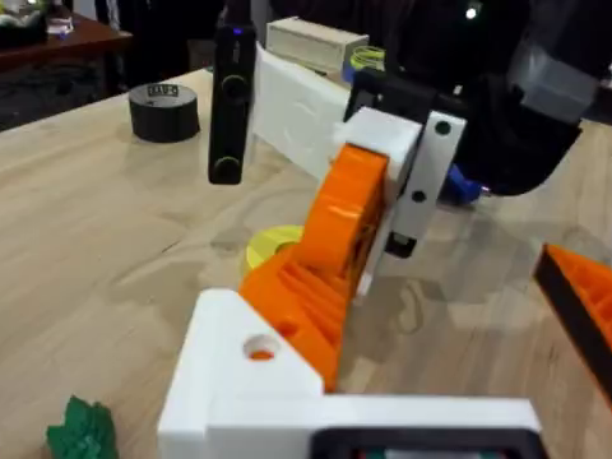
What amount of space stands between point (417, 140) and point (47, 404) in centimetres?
28.1

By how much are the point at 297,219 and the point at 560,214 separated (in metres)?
0.329

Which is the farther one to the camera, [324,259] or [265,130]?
[265,130]

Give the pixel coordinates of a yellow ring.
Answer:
[268, 246]

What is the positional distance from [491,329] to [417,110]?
23.4cm

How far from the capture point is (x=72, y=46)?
122.5cm

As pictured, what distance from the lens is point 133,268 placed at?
0.413 metres

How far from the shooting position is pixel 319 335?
14.9cm

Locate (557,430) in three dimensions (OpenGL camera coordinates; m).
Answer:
(0.177, -0.141, -0.319)

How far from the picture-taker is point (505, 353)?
1.221 ft

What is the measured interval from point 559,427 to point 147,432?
28.0 centimetres

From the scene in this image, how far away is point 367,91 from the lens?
10.12 inches

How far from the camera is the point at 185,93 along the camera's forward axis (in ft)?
2.049

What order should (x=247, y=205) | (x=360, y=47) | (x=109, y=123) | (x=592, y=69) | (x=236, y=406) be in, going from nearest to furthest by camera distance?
(x=236, y=406) < (x=592, y=69) < (x=247, y=205) < (x=109, y=123) < (x=360, y=47)

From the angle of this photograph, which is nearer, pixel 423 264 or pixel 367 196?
pixel 367 196

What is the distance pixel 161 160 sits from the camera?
57.3 cm

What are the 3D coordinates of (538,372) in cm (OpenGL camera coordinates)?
(18.4, -11.3, -35.9)

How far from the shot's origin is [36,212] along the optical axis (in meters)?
0.465
